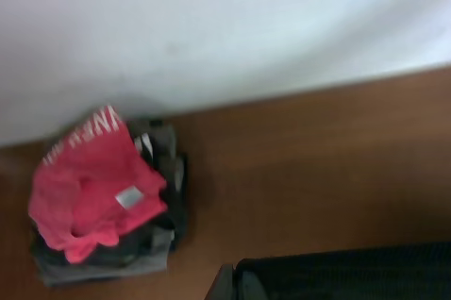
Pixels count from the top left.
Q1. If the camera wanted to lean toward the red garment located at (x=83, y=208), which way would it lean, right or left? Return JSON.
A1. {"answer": "left"}

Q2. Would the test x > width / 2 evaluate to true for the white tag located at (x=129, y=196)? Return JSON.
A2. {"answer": "no"}

